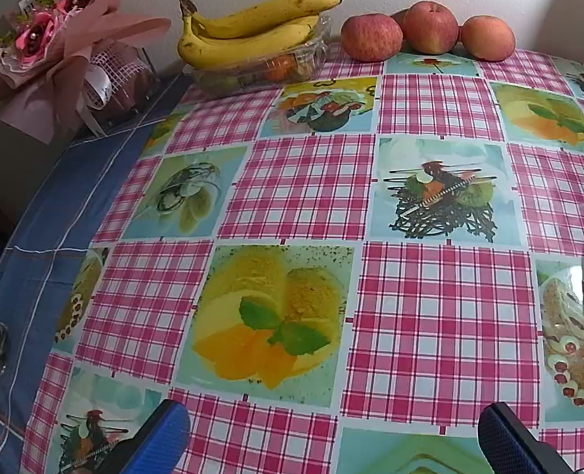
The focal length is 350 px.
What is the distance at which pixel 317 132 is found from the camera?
0.336 m

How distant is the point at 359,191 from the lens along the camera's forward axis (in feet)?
0.914

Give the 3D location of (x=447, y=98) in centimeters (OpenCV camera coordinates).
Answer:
(15.7, -15.5, 32.4)

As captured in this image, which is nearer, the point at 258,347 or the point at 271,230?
the point at 258,347

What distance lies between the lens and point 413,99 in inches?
13.15

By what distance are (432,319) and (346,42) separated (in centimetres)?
36.5

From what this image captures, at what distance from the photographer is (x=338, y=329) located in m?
0.214

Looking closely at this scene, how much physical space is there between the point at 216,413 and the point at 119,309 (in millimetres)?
139

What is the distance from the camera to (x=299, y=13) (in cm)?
38.9

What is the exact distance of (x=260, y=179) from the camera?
318 mm

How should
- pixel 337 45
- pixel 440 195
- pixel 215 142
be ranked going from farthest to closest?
pixel 337 45 → pixel 215 142 → pixel 440 195

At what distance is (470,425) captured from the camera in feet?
0.512

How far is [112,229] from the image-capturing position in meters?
0.345

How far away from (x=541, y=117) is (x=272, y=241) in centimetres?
30.3

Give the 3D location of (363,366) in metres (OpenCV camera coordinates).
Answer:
(0.043, 0.077, 0.196)

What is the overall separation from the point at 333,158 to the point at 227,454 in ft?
0.829

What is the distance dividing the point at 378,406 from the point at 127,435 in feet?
0.600

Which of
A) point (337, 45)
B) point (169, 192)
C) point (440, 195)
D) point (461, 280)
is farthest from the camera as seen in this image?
point (337, 45)

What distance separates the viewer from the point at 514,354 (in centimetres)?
17.2

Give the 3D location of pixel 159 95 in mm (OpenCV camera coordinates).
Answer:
(-227, -246, 529)

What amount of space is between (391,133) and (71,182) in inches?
17.89

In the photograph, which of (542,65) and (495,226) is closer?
(495,226)

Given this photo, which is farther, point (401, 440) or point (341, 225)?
point (341, 225)
